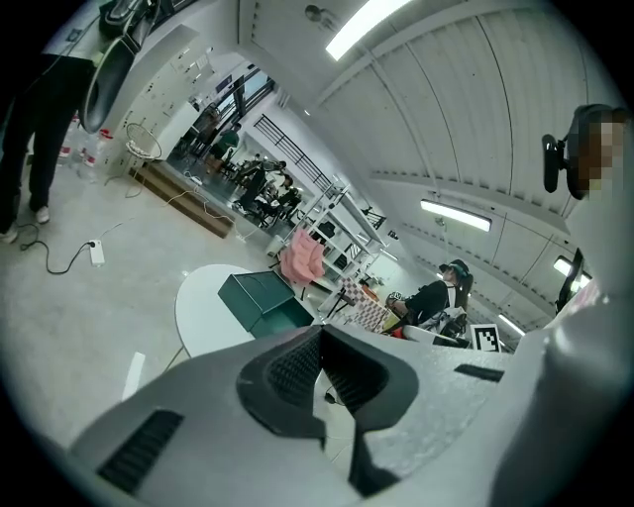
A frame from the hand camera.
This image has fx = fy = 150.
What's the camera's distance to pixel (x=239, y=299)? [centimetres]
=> The depth is 37 centimetres.
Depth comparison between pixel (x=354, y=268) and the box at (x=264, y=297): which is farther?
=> That would be pixel (x=354, y=268).
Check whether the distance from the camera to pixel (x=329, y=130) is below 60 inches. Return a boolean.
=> false
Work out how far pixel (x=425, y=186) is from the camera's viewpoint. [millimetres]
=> Its depth is about 2061 millimetres.
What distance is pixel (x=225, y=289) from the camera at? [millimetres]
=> Maybe 373 millimetres.
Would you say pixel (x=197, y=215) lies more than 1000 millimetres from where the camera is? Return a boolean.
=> true
